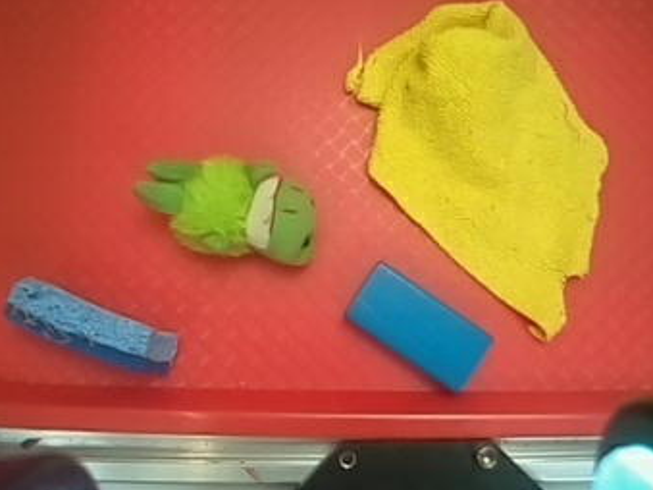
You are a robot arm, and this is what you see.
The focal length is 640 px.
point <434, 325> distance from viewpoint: 11 in
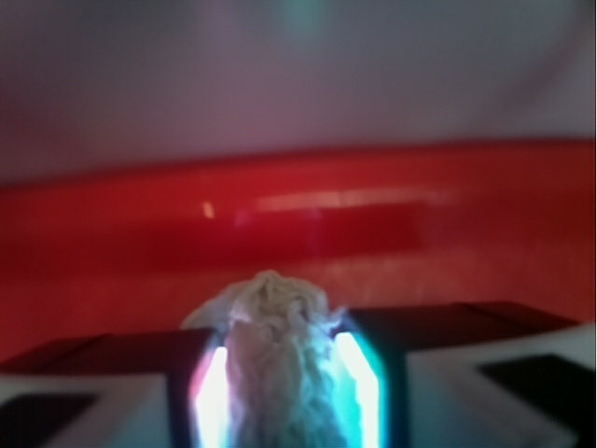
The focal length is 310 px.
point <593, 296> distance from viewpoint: 3 in
